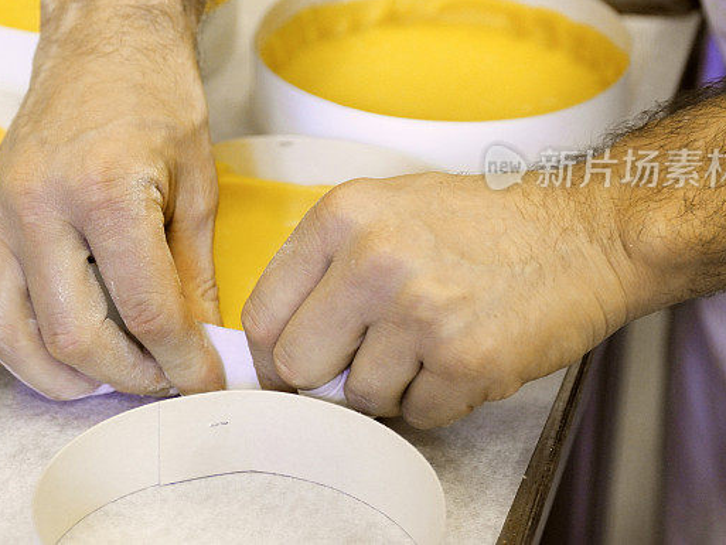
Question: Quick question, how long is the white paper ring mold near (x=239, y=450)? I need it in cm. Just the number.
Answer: 15.5

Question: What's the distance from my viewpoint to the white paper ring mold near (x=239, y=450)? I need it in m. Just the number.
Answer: 0.800

